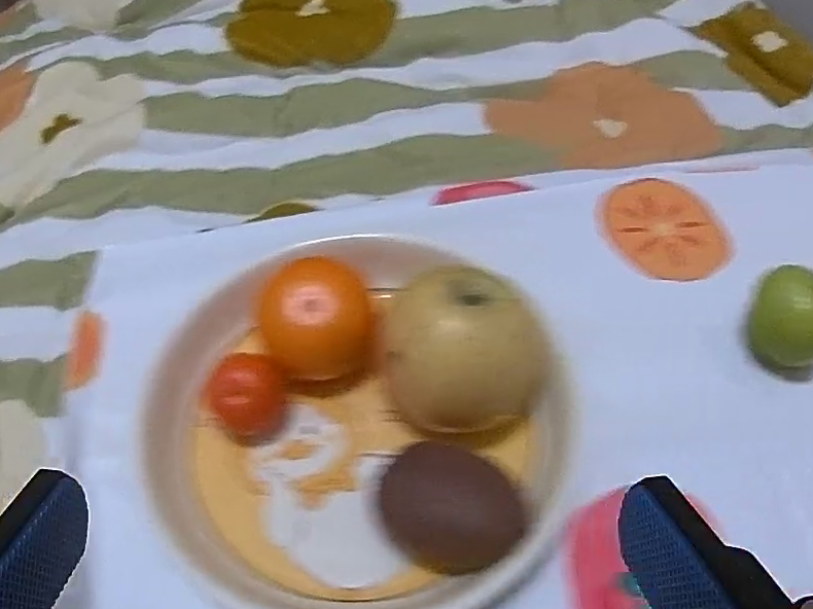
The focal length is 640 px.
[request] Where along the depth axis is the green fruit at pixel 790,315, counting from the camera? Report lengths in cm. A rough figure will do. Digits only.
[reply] 26
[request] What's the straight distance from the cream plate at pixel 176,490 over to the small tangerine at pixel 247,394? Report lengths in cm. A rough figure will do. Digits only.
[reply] 5
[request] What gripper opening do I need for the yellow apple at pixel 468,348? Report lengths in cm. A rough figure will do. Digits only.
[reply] 7
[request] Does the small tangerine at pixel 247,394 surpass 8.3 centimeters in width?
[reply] Nope.
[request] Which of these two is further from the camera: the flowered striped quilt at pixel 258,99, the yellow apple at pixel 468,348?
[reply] flowered striped quilt
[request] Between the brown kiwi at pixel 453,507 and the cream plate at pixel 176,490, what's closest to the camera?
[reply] brown kiwi
